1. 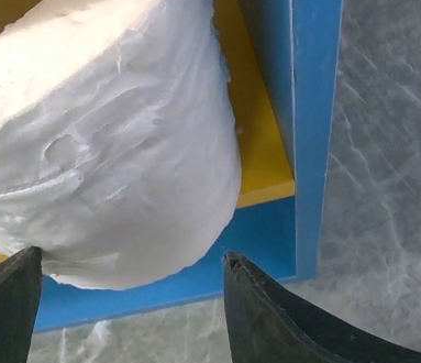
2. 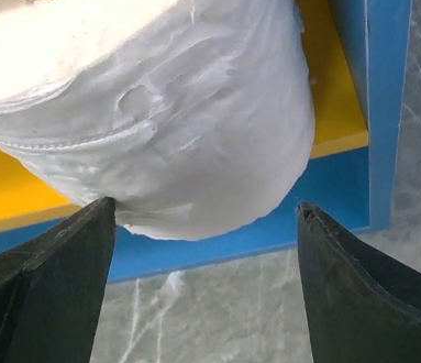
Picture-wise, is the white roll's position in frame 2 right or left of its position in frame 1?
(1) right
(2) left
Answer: (1) right
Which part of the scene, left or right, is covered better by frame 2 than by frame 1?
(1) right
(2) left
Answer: (2) left
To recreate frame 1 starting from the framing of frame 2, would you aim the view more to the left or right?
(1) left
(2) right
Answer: (2) right
